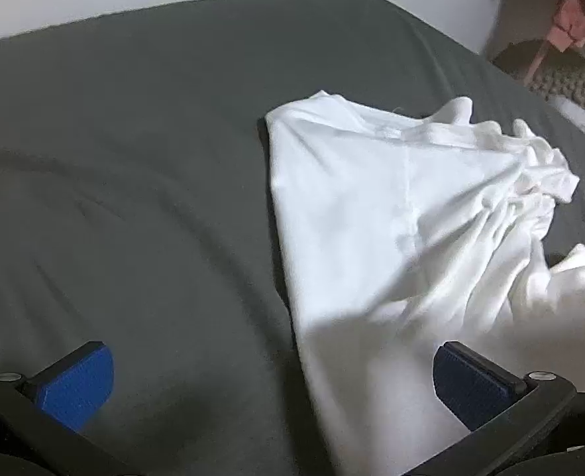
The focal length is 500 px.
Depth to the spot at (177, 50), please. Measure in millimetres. 460 millimetres or so.
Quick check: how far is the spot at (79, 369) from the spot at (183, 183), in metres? Estimated: 0.238 metres.
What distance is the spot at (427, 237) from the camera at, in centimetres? Close to 33.9 centimetres.
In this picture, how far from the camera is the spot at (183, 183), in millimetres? That's 338 millimetres.
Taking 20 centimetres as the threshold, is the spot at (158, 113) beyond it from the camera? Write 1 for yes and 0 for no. 1
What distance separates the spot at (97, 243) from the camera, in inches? Depth: 11.1 inches.
